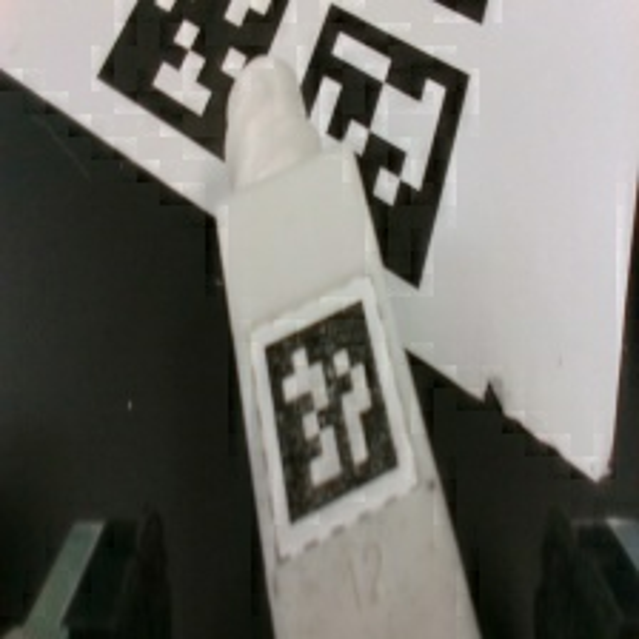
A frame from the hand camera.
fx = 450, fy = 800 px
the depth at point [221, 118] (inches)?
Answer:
5.5 inches
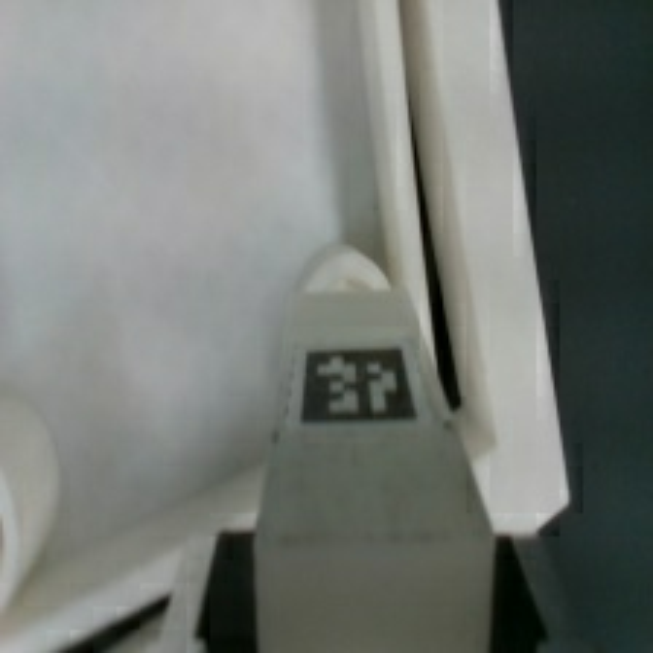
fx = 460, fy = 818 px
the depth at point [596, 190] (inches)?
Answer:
6.7 inches
